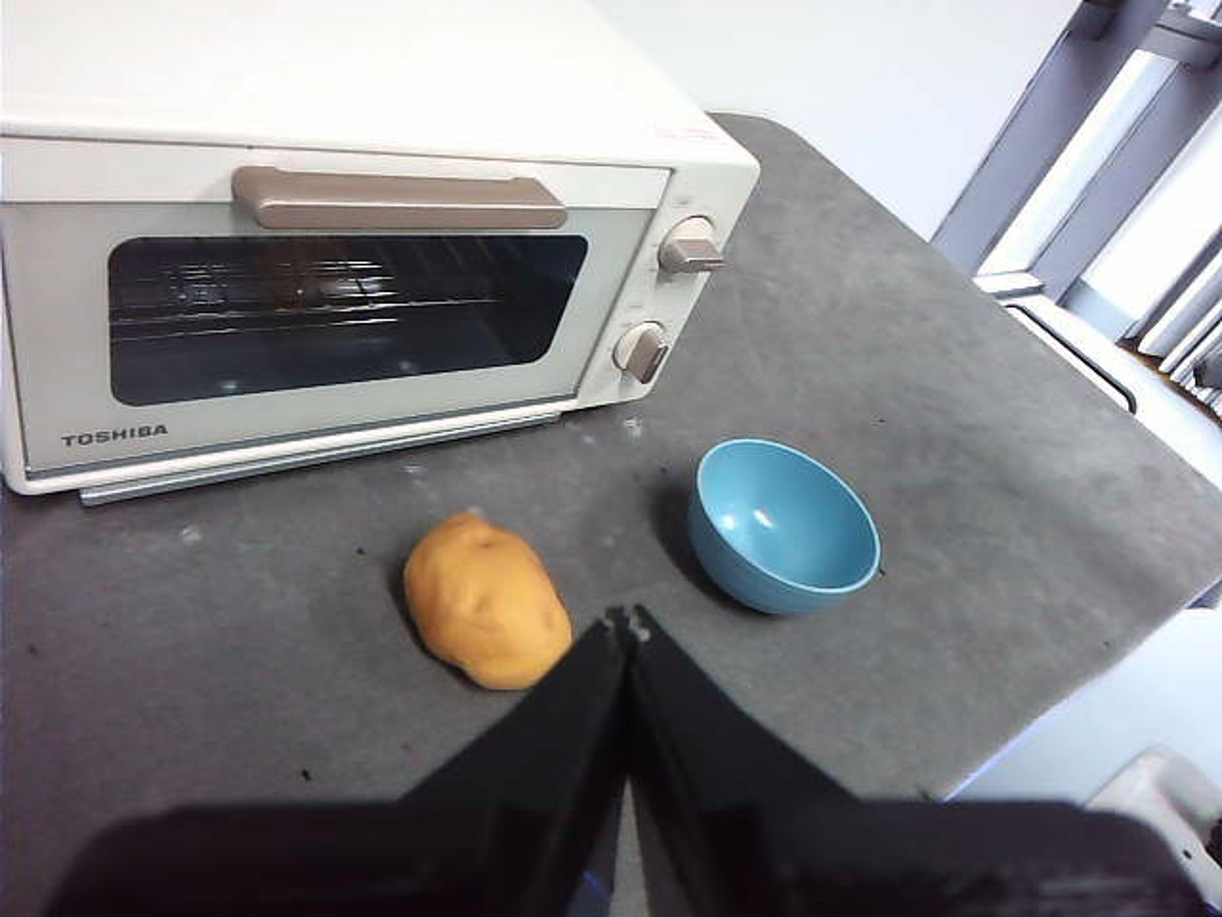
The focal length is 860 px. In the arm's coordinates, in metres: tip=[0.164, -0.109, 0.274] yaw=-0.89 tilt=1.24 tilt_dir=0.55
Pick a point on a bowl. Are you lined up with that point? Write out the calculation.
Bowl: pixel (783, 526)
Spot straight below the gripper: below the image
Gap right in the image ≈ 0.195 m
Gap up in the image ≈ 0.321 m
Image right, in the arm's axes = (cos(yaw), sin(yaw)) = (cos(-0.89), sin(-0.89)) = (0.629, -0.777)
Image up, in the arm's axes = (-sin(yaw), cos(yaw)) = (0.777, 0.629)
Move = gap right × image right + gap up × image up = 0.195 × (0.629, -0.777) + 0.321 × (0.777, 0.629) = (0.372, 0.050) m
Goal = tip + move = (0.164, -0.109) + (0.372, 0.050) = (0.536, -0.059) m
Distance to move = √(0.372² + 0.050²) = 0.375 m
Lined up (within 0.02 m)? 0.375 ≥ 0.02, so no
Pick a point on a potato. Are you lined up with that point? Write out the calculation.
Potato: pixel (487, 598)
Spot straight below the gripper: below the image
Gap right in the image ≈ 0.008 m
Gap up in the image ≈ 0.184 m
Image right, in the arm's axes = (cos(yaw), sin(yaw)) = (cos(-0.89), sin(-0.89)) = (0.629, -0.777)
Image up, in the arm's axes = (-sin(yaw), cos(yaw)) = (0.777, 0.629)
Move = gap right × image right + gap up × image up = 0.008 × (0.629, -0.777) + 0.184 × (0.777, 0.629) = (0.148, 0.110) m
Goal = tip + move = (0.164, -0.109) + (0.148, 0.110) = (0.312, 0.001) m
Distance to move = √(0.148² + 0.110²) = 0.184 m
Lined up (within 0.02 m)? 0.184 ≥ 0.02, so no
